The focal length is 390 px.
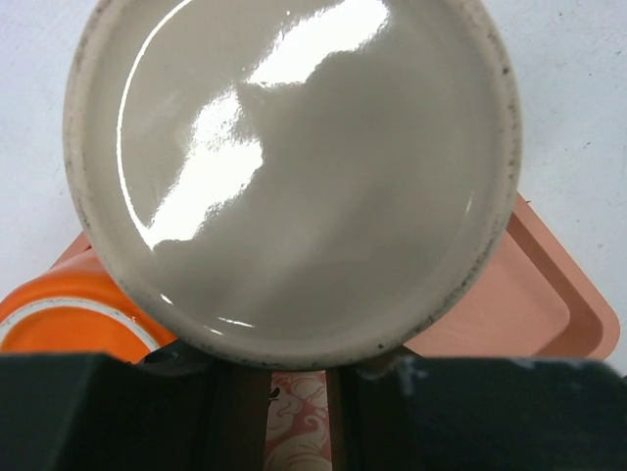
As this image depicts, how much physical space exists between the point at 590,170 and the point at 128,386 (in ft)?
0.793

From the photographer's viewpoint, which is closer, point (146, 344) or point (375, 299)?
point (375, 299)

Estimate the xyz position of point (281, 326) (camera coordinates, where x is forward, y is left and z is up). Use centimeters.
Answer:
(7.6, 0.6, -1.7)

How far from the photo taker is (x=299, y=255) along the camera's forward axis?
76 mm

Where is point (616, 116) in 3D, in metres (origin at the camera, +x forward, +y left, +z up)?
(0.197, -0.158, 0.064)

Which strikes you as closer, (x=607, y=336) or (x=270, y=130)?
(x=270, y=130)

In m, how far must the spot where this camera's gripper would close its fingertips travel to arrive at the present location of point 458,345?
0.118

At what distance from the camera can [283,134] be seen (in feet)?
0.244

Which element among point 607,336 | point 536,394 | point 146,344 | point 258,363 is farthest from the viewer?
point 607,336

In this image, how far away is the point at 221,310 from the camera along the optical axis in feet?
0.252

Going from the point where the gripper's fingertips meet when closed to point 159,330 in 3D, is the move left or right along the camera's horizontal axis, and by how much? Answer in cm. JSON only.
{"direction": "left", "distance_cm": 4.6}

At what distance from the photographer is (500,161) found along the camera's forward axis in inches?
2.94

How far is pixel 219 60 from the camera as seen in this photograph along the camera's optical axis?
7.3 cm

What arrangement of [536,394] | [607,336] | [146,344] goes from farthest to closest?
[607,336]
[146,344]
[536,394]

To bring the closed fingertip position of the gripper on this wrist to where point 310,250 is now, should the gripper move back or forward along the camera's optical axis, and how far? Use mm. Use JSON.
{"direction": "back", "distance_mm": 74}

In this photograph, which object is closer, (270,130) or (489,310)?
(270,130)

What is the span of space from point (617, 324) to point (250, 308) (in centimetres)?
19.1

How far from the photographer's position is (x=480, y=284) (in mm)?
207

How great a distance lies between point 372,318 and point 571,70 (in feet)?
0.645

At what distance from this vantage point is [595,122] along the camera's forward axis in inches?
7.79

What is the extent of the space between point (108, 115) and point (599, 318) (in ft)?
0.710

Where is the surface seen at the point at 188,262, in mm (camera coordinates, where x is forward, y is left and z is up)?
(76, 24, -4)

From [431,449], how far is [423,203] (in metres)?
0.053

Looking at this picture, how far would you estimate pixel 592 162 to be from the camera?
0.202 meters

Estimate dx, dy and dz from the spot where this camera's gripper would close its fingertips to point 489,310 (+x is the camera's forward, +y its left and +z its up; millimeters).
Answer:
(61, -102, -21)

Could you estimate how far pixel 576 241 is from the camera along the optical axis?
0.211 meters

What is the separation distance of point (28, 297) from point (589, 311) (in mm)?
237
